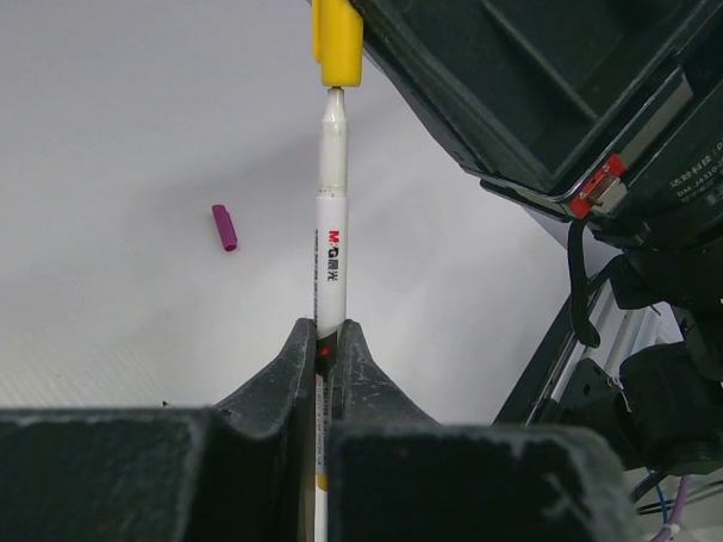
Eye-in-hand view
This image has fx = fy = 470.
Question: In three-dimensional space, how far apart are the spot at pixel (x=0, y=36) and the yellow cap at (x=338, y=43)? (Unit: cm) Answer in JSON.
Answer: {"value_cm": 43.0}

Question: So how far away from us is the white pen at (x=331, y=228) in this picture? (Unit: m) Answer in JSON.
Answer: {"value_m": 0.130}

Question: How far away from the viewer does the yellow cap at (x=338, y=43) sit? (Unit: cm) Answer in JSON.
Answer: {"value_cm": 12.1}

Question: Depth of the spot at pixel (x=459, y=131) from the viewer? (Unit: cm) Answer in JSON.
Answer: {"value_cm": 14.1}

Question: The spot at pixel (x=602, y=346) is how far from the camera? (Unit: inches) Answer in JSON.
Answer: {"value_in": 21.4}

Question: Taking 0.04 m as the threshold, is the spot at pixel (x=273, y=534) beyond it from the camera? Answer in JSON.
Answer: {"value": true}

